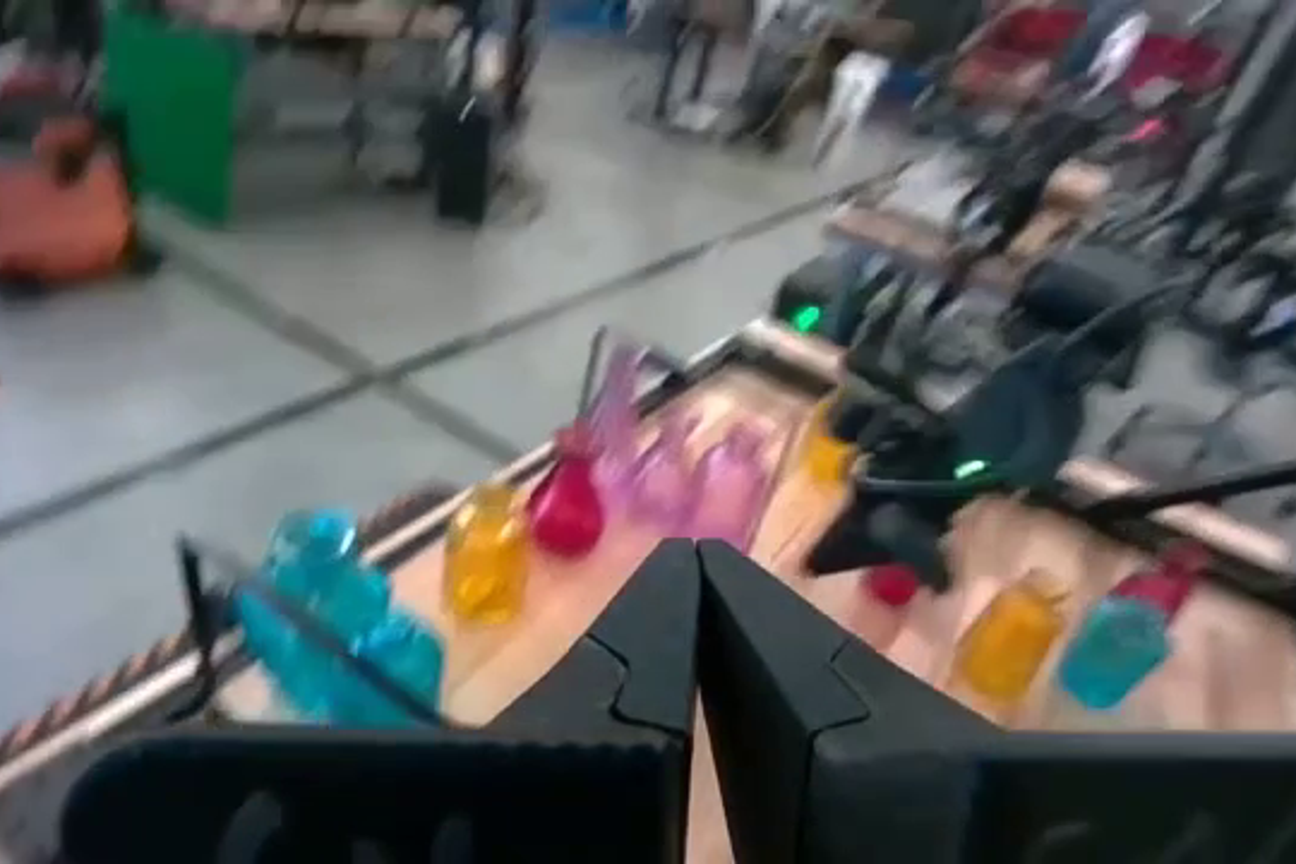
the yellow vase at (486, 536), width
Answer in meters. Tell me briefly.
Answer: 0.055 m
What's the distance from my viewpoint to the red vase at (565, 505)? Answer in meters. Tell me briefly.
Answer: Maybe 0.624 m.
